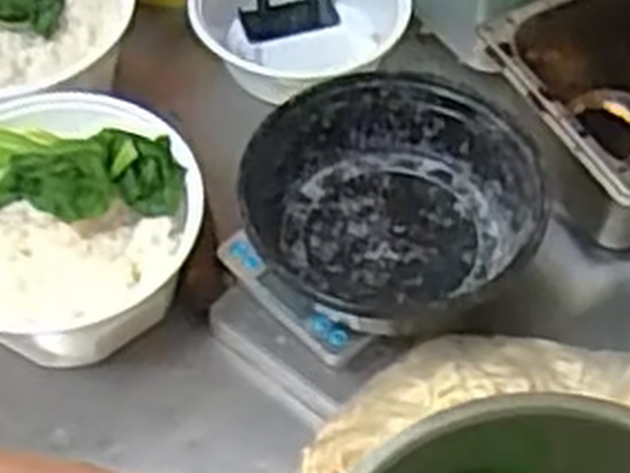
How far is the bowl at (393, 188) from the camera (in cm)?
71.4
